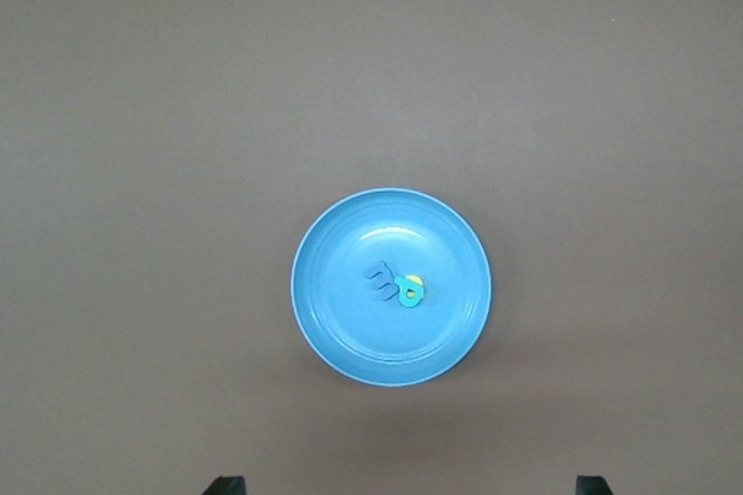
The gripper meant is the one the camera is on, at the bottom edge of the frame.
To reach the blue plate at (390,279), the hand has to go left.
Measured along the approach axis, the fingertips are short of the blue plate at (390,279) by 40.5 centimeters.
